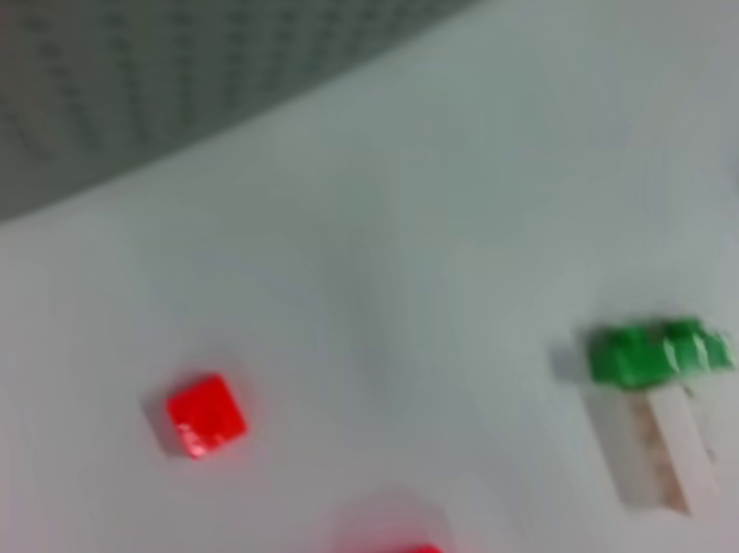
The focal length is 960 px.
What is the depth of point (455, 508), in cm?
24.2
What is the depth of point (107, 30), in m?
0.139
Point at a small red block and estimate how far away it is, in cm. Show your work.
Position in the image: (203, 412)
Edges: (190, 386), (221, 447)
Size in pixels = sqrt((221 - 190)**2 + (447 - 386)**2) = 68 px
Actual size ~ 1.6 cm
Depth = focal length * actual size / size in pixels = 960 * 1.6 / 68 = 22.6 cm
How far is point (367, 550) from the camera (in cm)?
23.8
